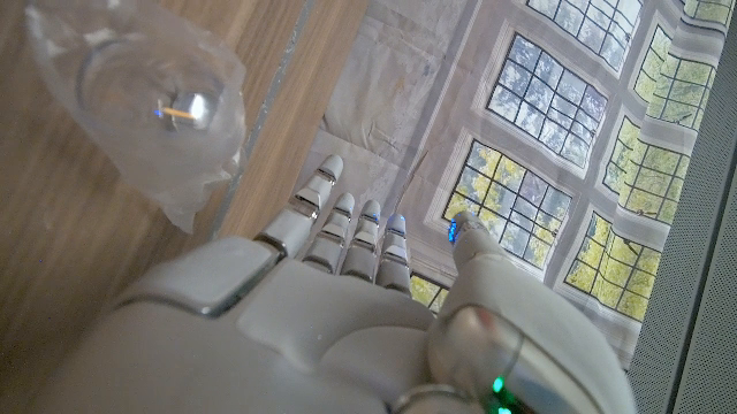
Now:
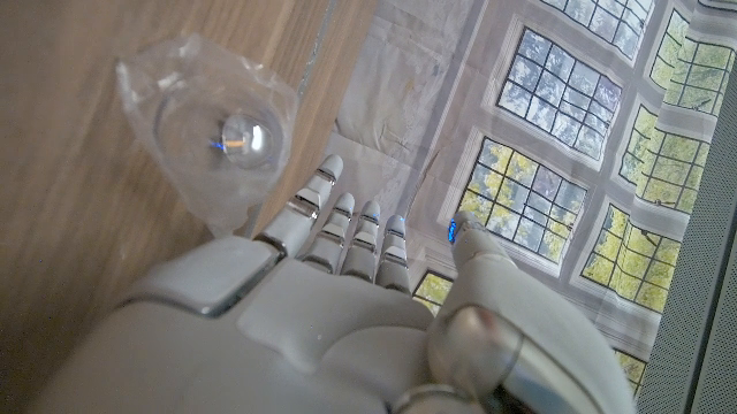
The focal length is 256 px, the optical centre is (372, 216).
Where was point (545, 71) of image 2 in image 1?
[534, 78]
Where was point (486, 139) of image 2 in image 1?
[475, 142]
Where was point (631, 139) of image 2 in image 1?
[615, 149]
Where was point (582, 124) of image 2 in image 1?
[568, 132]
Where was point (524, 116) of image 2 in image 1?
[513, 121]
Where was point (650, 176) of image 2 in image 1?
[632, 186]
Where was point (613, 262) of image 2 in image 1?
[595, 270]
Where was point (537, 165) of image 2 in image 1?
[524, 170]
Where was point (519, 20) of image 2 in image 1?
[510, 25]
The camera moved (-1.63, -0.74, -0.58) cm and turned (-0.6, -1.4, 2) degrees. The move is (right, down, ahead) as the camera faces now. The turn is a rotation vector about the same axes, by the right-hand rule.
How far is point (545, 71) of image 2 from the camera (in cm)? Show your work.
Same point in image 1: (534, 78)
Lens distortion: small, but non-square pixels can throw off triangulation
Estimated depth ≈ 54.1 cm
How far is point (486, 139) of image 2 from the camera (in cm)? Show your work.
Same point in image 1: (475, 142)
Lens distortion: small
With the camera's turn undone = (475, 142) rotated by (0.6, 1.4, -2) degrees = (480, 135)
Parallax in x = 480 − 486 = -6 px, too small to triangulate
Estimated depth ≈ 52.2 cm
